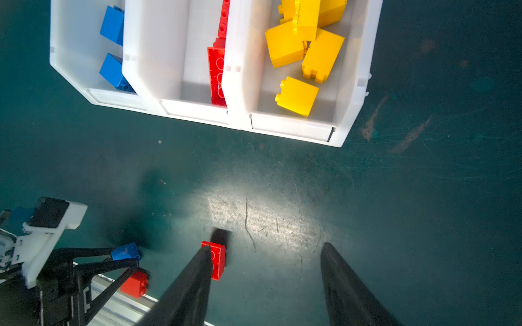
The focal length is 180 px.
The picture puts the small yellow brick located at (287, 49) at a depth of 21 cm.
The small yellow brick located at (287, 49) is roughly 3 cm across.
